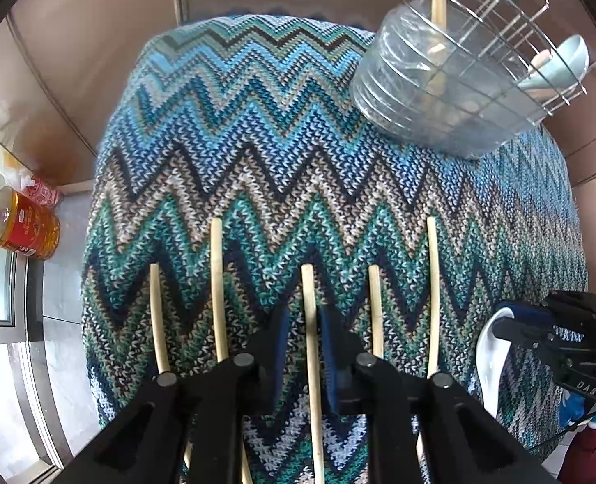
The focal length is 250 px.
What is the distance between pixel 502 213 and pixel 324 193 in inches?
6.69

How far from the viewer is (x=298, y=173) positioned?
0.471ft

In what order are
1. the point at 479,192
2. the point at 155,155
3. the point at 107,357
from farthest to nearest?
the point at 479,192
the point at 155,155
the point at 107,357

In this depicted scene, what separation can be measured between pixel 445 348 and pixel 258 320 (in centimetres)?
12.2

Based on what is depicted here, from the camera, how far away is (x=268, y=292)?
0.13 m

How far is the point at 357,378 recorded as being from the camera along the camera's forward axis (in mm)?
73

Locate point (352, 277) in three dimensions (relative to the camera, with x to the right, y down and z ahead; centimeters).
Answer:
(3.0, 2.0, 13.6)

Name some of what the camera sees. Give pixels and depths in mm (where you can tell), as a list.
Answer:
- pale blue spoon (563, 59)
- zigzag knit cloth (268, 152): 143 mm
- clear ribbed plastic tub (412, 104)
- amber oil bottle (21, 223)

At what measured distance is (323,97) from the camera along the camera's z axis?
16.1 cm

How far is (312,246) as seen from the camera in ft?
0.45

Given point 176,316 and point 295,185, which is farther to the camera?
point 295,185

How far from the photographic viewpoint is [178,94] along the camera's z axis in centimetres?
13.6

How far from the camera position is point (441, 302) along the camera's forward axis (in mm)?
142

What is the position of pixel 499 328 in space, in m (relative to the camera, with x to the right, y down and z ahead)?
(0.147, 0.063, 0.133)

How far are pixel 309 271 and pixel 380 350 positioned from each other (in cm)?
6.0

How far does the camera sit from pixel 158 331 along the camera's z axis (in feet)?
0.36

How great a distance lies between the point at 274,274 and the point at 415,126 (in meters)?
0.13
